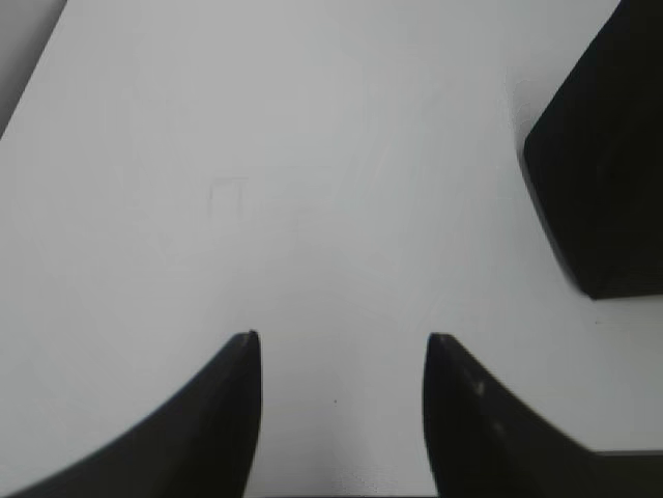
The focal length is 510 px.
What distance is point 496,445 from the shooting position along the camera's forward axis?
0.074 meters

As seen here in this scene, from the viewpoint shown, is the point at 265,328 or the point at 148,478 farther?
the point at 265,328

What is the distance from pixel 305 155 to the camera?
0.417 m

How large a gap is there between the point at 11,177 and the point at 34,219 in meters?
0.053

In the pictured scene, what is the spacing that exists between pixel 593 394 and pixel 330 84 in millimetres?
325

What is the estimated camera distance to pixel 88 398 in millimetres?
302

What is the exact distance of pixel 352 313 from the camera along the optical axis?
328mm

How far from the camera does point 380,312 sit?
1.080 feet

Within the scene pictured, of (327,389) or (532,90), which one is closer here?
(327,389)

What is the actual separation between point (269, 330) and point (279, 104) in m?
0.220

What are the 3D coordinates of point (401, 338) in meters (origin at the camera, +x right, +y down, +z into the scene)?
(0.042, 0.065, 0.318)

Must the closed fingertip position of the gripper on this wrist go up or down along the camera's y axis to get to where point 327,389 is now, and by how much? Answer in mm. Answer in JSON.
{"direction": "down", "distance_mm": 58}

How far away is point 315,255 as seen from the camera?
0.357 m

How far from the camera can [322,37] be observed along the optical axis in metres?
0.508

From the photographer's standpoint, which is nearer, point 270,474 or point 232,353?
point 232,353

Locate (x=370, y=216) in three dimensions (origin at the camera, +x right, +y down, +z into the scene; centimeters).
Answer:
(2.7, -1.3, 37.8)

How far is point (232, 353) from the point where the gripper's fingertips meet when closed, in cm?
2.9

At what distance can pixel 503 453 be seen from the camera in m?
0.072

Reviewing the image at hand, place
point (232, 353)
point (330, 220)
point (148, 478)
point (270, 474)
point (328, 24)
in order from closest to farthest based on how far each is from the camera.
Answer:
point (148, 478) < point (232, 353) < point (270, 474) < point (330, 220) < point (328, 24)

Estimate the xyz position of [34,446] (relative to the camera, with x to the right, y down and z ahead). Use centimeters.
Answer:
(-16.8, 11.9, 28.6)

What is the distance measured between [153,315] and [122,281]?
1.49 inches

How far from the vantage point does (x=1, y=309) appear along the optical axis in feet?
1.112

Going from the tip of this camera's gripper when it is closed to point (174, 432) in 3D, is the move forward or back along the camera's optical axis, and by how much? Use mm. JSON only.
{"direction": "back", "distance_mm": 43}

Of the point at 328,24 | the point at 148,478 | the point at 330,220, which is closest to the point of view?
the point at 148,478

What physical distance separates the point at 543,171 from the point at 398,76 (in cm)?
17.5

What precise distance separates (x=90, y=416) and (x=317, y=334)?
0.138m

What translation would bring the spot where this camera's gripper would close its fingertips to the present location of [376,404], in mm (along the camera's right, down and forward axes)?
(22, 65, 173)
